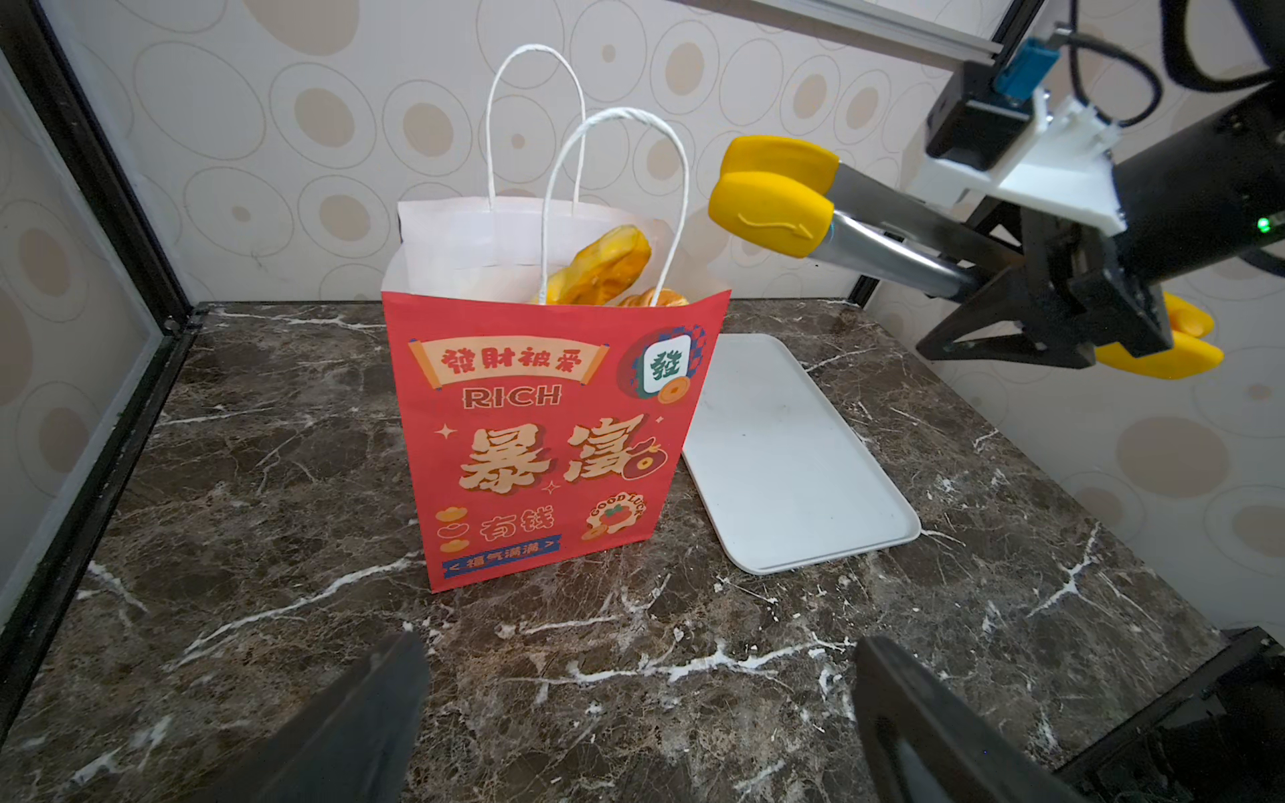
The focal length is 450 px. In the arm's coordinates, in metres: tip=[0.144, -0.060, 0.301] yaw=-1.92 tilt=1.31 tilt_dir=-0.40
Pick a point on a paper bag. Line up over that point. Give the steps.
Paper bag: pixel (549, 445)
Where the gripper would land: below the picture
Error right in the picture ≈ -0.036 m
Error up in the picture ≈ 0.189 m
Picture right, in the arm's axes = (cos(yaw), sin(yaw)) = (cos(-1.92), sin(-1.92)) = (-0.342, -0.940)
Picture up, in the arm's axes = (-sin(yaw), cos(yaw)) = (0.940, -0.342)
Move = error right * picture right + error up * picture up = -0.036 * (-0.342, -0.940) + 0.189 * (0.940, -0.342) = (0.190, -0.031) m
Goal = tip + move = (0.144, -0.060) + (0.190, -0.031) = (0.334, -0.091) m
Length of the move = sqrt(0.190^2 + (-0.031)^2) = 0.193 m
Lined up to begin with (within 0.02 m)? 0.193 >= 0.02, so no
